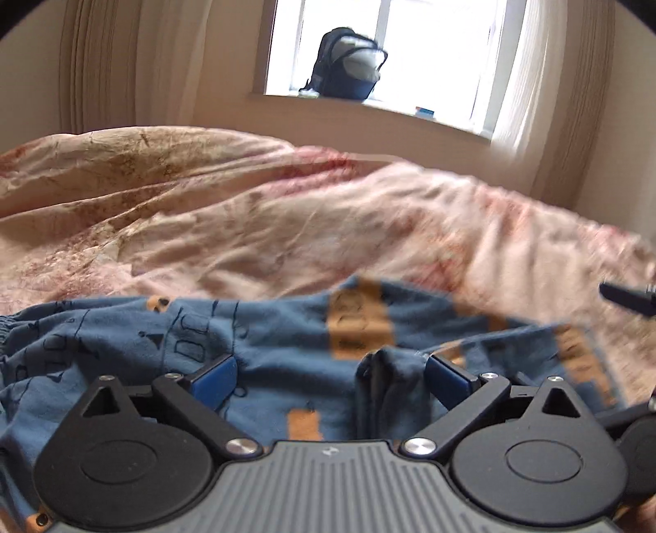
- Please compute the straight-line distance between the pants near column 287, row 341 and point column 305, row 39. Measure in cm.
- 232.0 cm.
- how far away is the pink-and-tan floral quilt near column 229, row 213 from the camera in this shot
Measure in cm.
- 25.9 cm.
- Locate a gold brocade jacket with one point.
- Not in the image.
